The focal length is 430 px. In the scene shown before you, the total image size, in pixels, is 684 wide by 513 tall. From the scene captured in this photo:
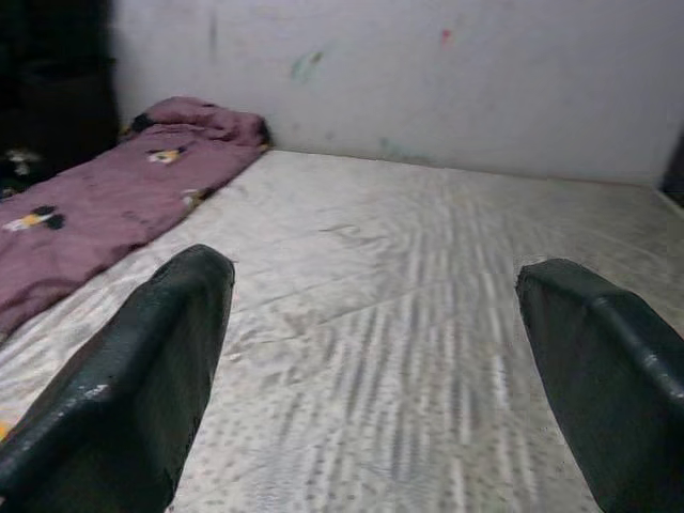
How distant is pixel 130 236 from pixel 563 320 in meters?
0.967

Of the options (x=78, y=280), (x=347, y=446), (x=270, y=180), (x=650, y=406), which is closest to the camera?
(x=650, y=406)

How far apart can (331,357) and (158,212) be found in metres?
0.597

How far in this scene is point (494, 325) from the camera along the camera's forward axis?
73.7 cm

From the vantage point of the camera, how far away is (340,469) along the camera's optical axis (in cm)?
50.1

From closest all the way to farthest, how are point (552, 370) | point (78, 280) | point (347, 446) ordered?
point (552, 370) < point (347, 446) < point (78, 280)

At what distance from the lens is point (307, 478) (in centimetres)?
49.1

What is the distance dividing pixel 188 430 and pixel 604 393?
0.236ft

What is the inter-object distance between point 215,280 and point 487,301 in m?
0.767

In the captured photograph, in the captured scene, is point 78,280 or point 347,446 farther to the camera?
point 78,280

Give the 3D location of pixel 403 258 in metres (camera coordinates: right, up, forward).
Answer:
(0.130, -0.010, 0.914)

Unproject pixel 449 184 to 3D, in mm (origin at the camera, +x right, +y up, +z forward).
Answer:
(317, 202, 1280)

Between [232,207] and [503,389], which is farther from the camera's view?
[232,207]

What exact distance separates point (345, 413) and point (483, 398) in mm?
193

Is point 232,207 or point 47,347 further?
point 232,207

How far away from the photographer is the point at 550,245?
0.985 meters

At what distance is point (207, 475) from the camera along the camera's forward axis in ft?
1.615

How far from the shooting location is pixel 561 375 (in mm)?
86

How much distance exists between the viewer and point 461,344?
27.20 inches

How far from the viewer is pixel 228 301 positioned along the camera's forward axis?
100 millimetres

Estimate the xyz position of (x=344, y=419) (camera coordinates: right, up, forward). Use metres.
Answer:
(0.004, -0.214, 0.561)

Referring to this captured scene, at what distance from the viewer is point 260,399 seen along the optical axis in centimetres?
58.5

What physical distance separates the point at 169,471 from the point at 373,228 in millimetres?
965
